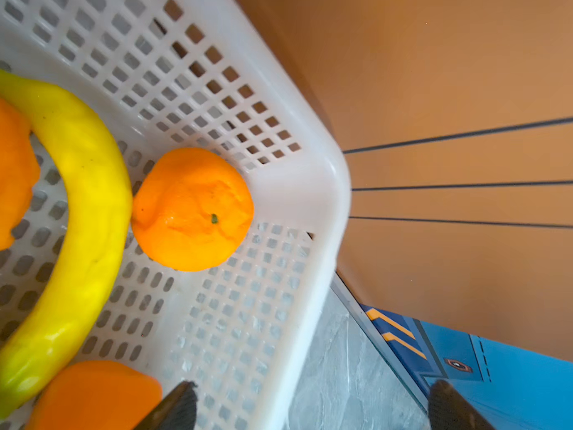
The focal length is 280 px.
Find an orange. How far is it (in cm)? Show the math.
Location: (192, 205)
Opposite edges: (156, 261), (227, 163)
Size in pixels = √((227 - 156)² + (261 - 163)²) = 121 px
Actual size ≈ 7.1 cm
Depth = focal length × actual size / size in pixels = 280 × 7.1 / 121 = 16.4 cm
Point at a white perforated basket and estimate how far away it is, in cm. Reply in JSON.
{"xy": [164, 59], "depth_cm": 14.7}
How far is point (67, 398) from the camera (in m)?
0.129
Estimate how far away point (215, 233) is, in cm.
17.5
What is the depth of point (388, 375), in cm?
51.7
